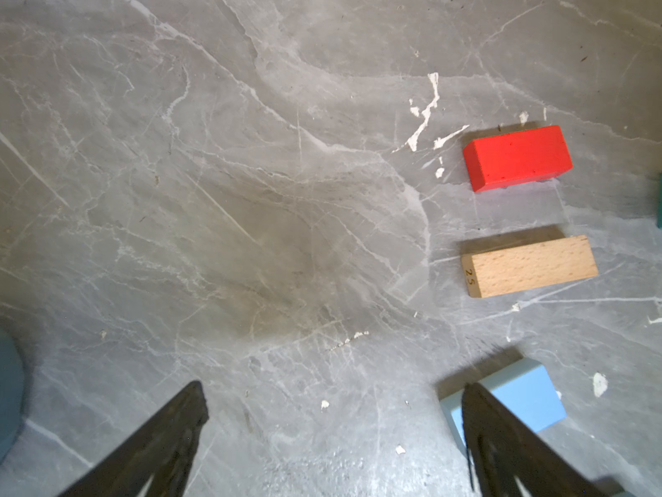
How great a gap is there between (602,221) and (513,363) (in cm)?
10.9

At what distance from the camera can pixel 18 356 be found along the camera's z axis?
0.157m

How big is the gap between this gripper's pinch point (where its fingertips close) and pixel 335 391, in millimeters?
75

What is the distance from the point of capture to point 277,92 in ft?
0.633

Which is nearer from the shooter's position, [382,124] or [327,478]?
[327,478]

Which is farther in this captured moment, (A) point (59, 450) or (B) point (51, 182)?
(B) point (51, 182)

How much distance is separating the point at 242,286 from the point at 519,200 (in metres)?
0.190

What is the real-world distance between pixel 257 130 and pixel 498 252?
0.171 m

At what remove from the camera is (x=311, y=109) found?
19.2cm

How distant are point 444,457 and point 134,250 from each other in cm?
21.9

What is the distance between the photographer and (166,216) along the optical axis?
0.581 ft

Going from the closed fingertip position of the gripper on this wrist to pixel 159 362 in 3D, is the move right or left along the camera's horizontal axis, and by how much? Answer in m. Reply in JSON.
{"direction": "left", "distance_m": 0.101}

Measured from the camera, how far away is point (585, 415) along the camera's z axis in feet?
0.549

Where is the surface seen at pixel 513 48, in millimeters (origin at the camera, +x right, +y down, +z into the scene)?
(136, -140, 205)

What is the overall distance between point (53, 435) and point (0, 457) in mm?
23

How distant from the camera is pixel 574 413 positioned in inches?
6.59

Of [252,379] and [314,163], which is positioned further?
[314,163]

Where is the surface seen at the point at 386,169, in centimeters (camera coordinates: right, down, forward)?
(3.7, -5.0, 18.7)

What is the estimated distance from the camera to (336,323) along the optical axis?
0.561ft

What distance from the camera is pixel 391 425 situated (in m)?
0.164

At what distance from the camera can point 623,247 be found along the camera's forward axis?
0.184 meters

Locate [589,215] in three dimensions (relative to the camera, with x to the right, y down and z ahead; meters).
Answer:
(0.174, -0.021, 0.187)

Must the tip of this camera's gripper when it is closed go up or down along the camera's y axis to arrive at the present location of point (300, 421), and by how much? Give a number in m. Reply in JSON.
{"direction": "down", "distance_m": 0.045}

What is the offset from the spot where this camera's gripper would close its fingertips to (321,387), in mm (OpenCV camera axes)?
(-5, 28, 69)

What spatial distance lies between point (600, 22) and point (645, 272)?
18.0 centimetres
